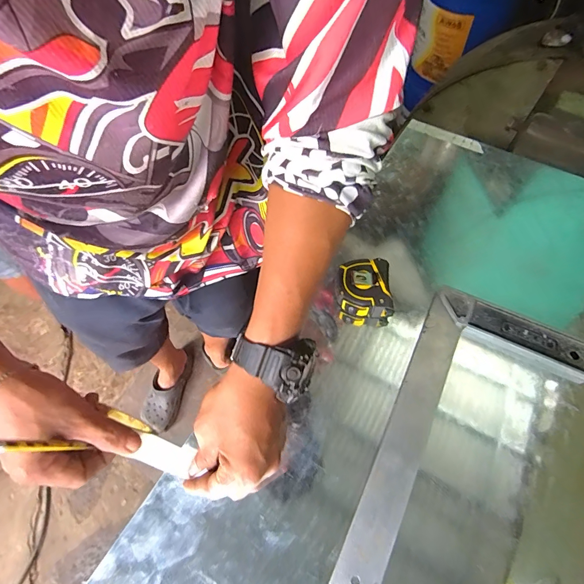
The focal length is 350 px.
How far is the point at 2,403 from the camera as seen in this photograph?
274mm

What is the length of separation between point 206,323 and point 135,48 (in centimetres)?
57.3

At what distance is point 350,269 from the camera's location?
17.34 inches

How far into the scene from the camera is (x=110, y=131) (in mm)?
233

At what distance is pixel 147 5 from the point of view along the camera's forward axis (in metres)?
0.185

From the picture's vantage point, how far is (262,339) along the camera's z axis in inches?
11.29

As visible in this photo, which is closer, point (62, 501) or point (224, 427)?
point (224, 427)

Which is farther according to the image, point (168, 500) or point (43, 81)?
point (168, 500)

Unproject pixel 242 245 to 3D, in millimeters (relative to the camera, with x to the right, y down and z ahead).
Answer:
(-79, -74, 554)

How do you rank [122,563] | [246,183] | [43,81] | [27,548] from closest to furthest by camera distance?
[43,81], [122,563], [246,183], [27,548]

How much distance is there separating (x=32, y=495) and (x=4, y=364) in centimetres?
112.2

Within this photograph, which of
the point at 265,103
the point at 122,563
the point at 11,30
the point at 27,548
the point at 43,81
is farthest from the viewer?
the point at 27,548

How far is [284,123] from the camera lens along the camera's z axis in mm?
272

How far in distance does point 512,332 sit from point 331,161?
13.09 inches

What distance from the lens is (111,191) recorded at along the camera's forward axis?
296 mm

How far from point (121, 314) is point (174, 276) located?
6.59 inches

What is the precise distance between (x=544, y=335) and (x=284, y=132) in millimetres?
389

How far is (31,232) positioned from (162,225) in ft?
0.591

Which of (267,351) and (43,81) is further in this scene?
(267,351)

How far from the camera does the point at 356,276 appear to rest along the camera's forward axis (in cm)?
43.4

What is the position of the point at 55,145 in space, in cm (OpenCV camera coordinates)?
(-15.6, -9.7, 23.0)

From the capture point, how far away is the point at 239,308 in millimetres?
719

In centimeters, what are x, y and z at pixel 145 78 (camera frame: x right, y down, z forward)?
(-8.7, -12.6, 20.5)
